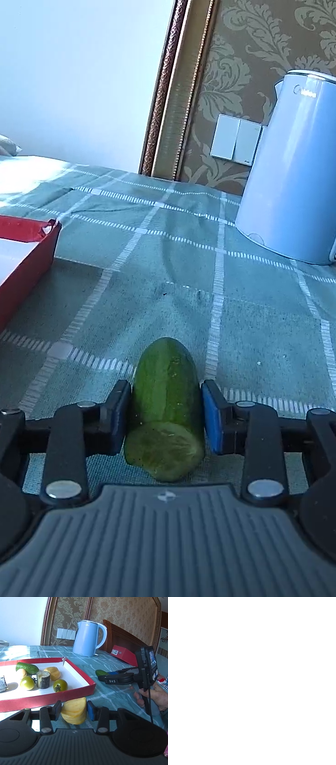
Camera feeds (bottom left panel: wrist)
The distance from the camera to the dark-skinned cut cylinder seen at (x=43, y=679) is 0.209 meters.
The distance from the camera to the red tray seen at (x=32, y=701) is 0.152 meters.
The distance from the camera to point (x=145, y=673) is 0.169 meters.
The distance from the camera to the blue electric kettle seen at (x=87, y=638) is 0.559 meters.
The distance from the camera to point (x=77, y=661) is 0.468 meters.
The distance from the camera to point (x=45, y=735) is 0.052 meters.
